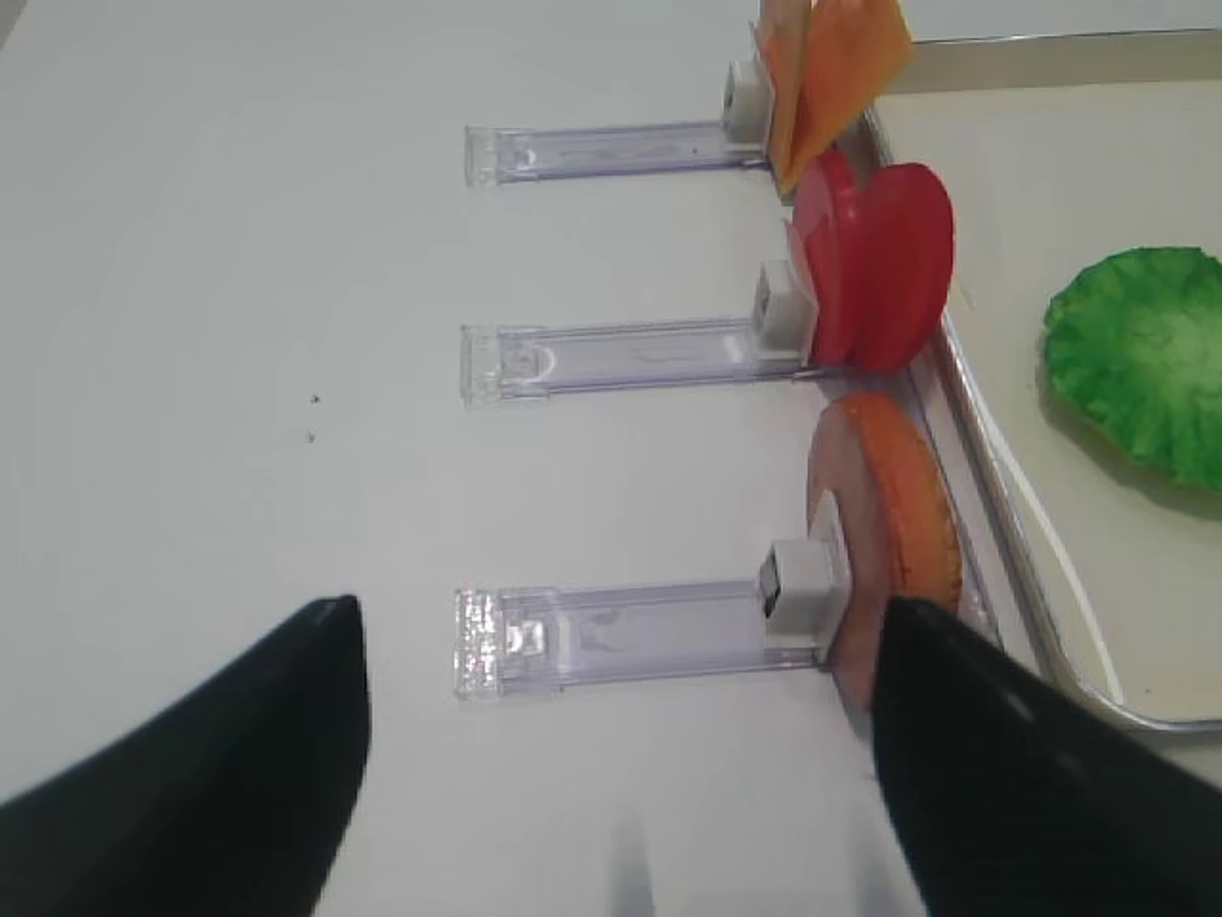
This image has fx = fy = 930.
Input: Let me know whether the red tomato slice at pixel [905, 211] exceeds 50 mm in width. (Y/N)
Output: N
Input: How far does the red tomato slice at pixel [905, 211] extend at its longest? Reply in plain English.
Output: It's about 76 mm long.
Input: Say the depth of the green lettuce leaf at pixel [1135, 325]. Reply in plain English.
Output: The green lettuce leaf at pixel [1135, 325] sits about 386 mm away.
